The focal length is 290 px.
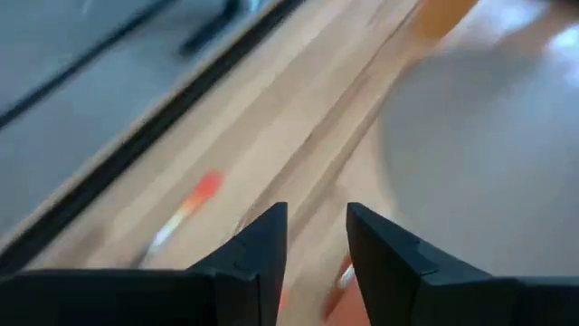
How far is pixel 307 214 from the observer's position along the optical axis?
329 mm

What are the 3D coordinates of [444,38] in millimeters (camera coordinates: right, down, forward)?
(225, -188, 429)

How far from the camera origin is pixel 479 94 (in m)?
0.398

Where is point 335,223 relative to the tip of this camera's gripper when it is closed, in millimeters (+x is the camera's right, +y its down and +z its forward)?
(38, 44, 217)

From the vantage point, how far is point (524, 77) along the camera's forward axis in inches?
16.27

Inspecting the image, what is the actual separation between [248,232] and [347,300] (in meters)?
0.236

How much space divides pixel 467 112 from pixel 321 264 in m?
0.278

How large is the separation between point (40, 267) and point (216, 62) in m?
0.295

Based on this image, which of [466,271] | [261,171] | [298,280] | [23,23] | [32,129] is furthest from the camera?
[23,23]

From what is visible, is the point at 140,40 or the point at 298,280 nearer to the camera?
the point at 298,280

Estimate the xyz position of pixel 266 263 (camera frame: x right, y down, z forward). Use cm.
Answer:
(-0.5, 2.1, 6.2)

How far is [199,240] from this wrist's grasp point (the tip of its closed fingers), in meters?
0.237

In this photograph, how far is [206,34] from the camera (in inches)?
57.86

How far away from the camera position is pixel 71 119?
128.5cm

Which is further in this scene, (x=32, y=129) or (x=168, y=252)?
(x=32, y=129)

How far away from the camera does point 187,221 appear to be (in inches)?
12.48

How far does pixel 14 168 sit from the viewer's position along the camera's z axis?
1.202 m

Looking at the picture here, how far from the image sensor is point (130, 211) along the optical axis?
316mm

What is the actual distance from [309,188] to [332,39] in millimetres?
222

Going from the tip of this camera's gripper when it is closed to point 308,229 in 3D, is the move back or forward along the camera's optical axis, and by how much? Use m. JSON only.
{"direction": "forward", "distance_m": 0.213}

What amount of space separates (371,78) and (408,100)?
2.28 inches

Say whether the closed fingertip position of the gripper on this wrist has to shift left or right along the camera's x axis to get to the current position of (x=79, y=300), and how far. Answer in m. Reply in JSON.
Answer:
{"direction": "left", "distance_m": 0.036}

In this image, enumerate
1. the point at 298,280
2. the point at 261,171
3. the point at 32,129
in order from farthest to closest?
the point at 32,129
the point at 261,171
the point at 298,280

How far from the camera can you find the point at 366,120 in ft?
1.228

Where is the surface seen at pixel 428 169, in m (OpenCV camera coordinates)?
(0.166, 0.004, 0.355)

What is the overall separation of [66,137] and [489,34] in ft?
4.983
